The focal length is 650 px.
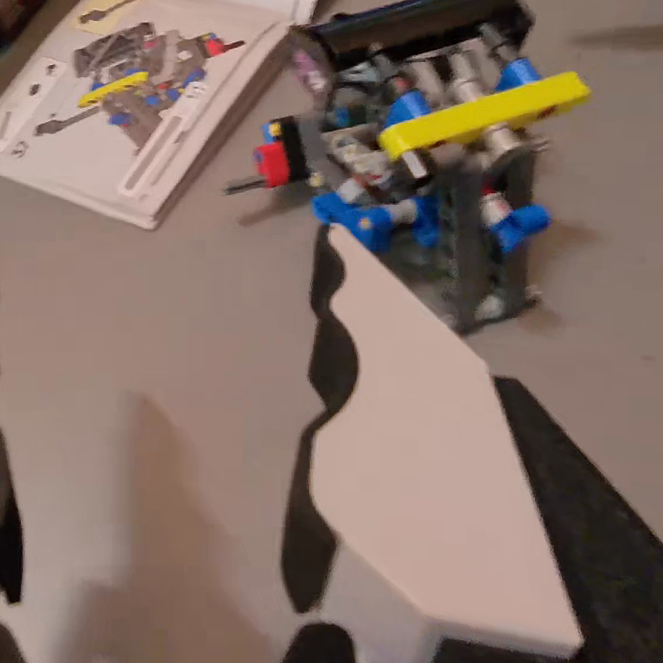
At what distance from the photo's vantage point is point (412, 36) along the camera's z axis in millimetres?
183

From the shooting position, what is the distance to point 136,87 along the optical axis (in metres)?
0.258

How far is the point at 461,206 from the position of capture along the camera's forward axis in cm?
18.7

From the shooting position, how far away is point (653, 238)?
0.788 feet

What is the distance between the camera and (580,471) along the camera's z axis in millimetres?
90

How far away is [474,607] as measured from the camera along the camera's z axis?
7.1 cm
